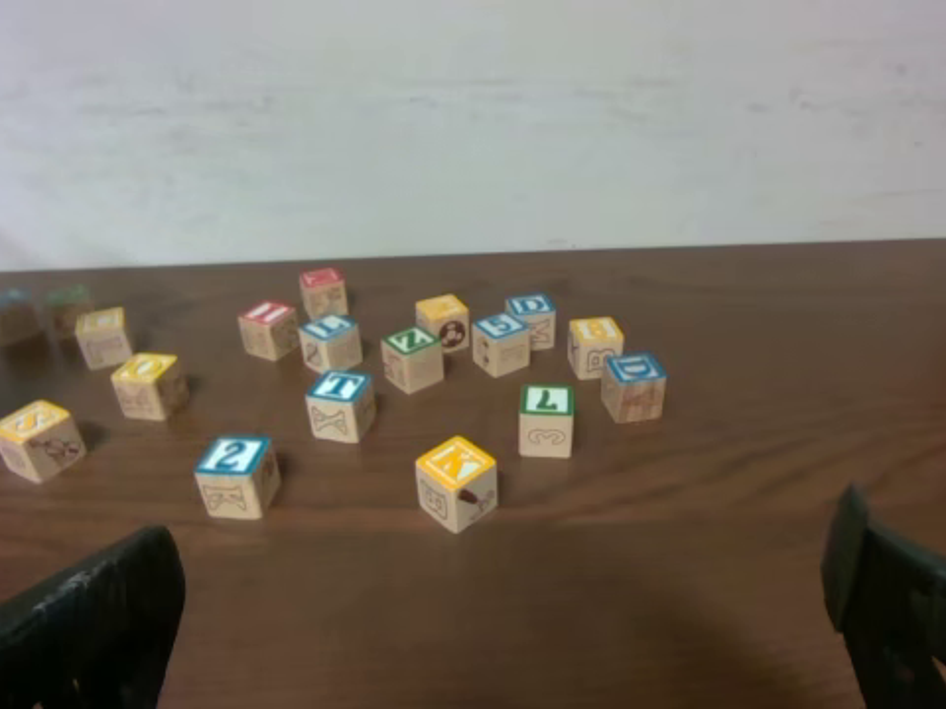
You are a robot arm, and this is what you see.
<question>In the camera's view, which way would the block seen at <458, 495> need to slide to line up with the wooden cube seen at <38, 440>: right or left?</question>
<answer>Left</answer>
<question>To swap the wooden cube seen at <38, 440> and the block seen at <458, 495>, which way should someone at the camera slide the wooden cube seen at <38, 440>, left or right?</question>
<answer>Right</answer>
